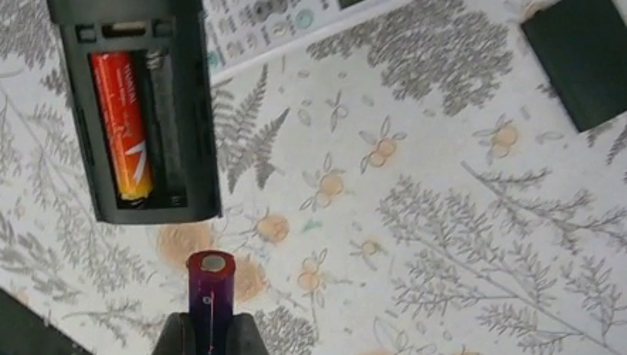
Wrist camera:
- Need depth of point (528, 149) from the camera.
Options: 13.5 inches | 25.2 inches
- 13.5 inches
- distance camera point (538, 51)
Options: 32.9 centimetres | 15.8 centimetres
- 32.9 centimetres
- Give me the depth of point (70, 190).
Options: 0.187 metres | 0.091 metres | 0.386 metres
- 0.386 metres
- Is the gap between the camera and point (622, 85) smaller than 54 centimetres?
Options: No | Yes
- Yes
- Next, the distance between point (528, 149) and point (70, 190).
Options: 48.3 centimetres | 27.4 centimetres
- 27.4 centimetres
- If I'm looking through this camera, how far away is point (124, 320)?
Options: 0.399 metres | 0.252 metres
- 0.399 metres
